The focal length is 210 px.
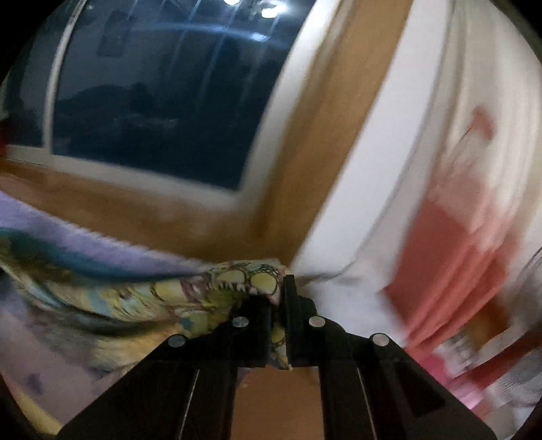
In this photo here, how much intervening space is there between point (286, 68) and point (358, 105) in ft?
0.494

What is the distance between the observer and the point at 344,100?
28.4cm

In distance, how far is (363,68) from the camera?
246 millimetres

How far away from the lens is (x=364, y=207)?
0.406 metres

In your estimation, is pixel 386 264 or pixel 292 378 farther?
pixel 386 264

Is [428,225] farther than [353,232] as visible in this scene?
No

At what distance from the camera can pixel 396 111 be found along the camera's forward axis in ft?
0.937

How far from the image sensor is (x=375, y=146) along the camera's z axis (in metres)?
0.330

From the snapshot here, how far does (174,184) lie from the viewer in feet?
1.479

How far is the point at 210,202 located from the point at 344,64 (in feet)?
1.325

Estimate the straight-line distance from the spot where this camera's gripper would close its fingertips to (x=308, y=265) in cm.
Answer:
35.8

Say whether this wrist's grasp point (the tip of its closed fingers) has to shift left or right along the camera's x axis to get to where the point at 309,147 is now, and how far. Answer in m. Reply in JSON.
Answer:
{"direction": "right", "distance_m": 0.059}

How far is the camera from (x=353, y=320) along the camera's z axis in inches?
13.50

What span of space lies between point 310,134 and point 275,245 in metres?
0.236

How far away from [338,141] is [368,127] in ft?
0.207

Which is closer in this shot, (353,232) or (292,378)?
(292,378)

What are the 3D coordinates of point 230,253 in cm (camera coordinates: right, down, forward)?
(-9.7, 5.3, 45.0)

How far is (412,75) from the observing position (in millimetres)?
235

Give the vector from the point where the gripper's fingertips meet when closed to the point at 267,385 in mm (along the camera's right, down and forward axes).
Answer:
(-12, 219, 141)

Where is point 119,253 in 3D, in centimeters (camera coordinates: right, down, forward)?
(-32.9, 5.1, 35.2)

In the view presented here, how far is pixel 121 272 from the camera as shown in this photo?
12.78 inches

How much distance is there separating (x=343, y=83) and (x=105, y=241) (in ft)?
1.846

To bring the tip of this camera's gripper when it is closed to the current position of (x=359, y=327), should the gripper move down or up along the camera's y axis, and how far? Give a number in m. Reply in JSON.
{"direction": "down", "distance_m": 0.144}

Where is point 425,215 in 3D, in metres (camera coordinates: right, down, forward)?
(0.271, -0.023, 0.302)

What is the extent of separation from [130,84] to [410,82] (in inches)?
22.43
